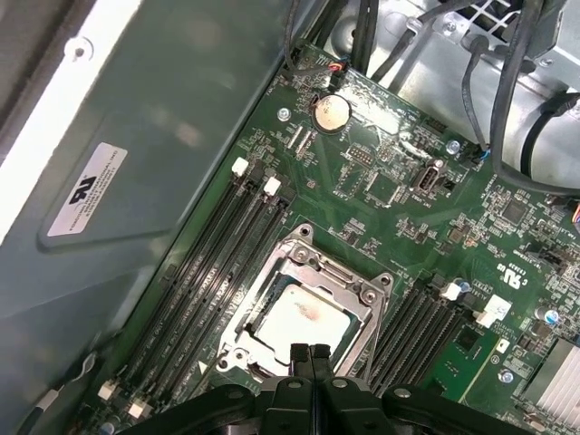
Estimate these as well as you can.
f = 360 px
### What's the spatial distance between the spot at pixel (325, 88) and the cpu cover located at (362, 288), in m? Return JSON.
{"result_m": 0.119}

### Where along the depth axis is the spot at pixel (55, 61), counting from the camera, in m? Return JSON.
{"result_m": 0.063}

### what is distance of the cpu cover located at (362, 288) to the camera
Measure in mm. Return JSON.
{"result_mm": 208}

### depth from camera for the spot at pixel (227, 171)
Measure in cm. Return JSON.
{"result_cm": 21.1}

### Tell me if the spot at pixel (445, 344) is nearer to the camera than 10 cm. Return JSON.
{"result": false}

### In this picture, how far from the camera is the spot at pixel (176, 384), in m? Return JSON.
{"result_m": 0.214}

